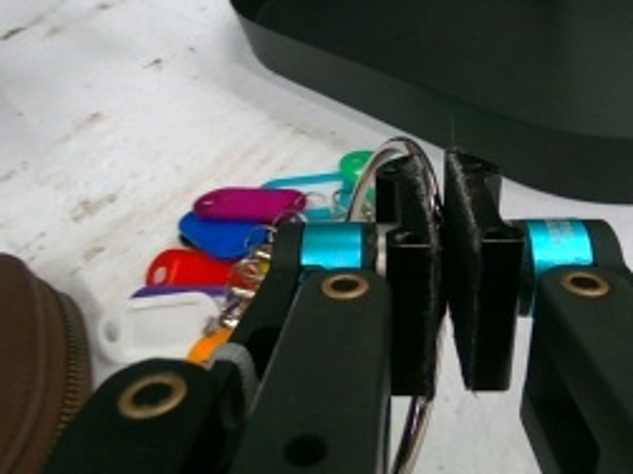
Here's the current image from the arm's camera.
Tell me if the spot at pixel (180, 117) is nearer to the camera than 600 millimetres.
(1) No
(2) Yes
(2)
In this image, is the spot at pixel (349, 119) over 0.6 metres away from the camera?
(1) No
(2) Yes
(1)
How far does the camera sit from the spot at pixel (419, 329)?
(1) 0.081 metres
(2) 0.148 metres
(1)
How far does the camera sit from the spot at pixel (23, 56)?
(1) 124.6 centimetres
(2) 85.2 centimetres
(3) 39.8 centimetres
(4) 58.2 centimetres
(3)
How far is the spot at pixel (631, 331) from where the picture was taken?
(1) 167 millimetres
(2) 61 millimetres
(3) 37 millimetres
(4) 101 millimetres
(2)
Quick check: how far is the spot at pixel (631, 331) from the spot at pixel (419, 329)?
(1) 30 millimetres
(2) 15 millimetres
(1)
